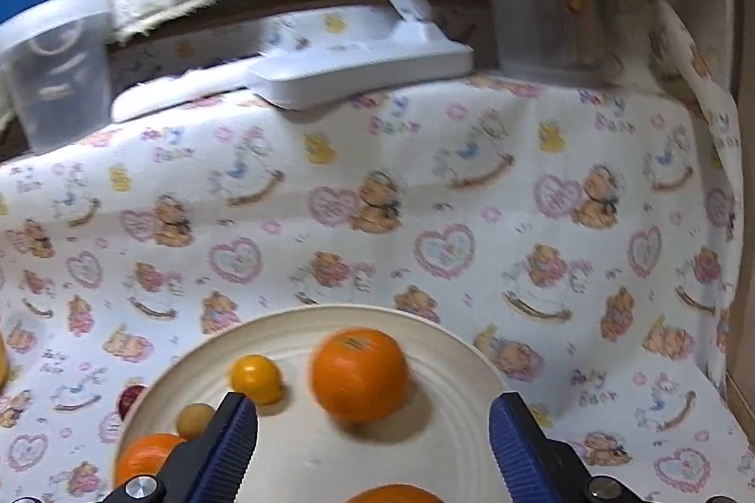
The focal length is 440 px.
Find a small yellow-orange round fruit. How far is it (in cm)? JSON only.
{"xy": [256, 375], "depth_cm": 22.3}
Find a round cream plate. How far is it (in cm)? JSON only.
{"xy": [308, 466], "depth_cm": 19.7}
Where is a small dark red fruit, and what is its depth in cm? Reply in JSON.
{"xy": [132, 391], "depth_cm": 22.4}
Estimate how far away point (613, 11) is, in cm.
20.3
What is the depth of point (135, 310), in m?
0.295
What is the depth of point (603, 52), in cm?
21.5
